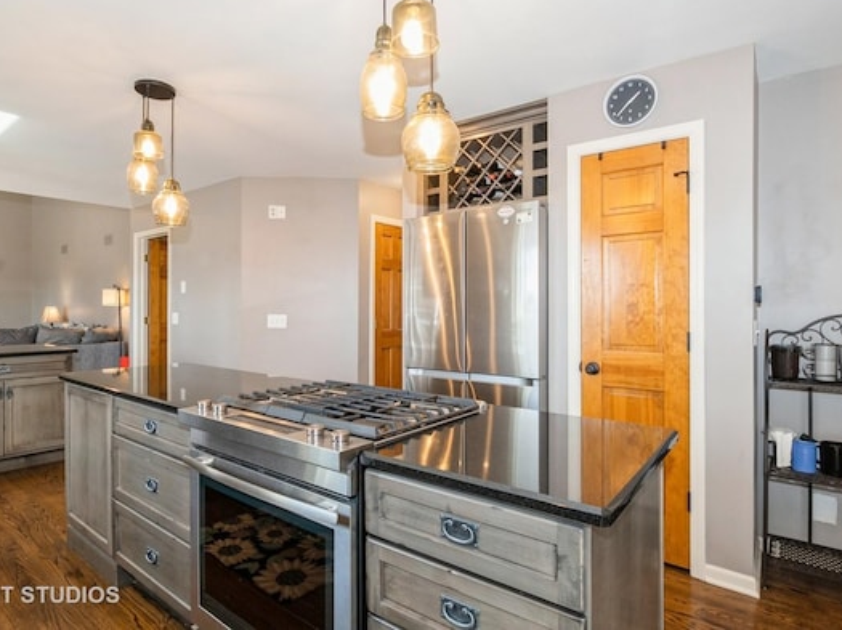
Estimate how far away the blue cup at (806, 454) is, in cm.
242.8
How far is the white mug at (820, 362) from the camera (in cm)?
243.0
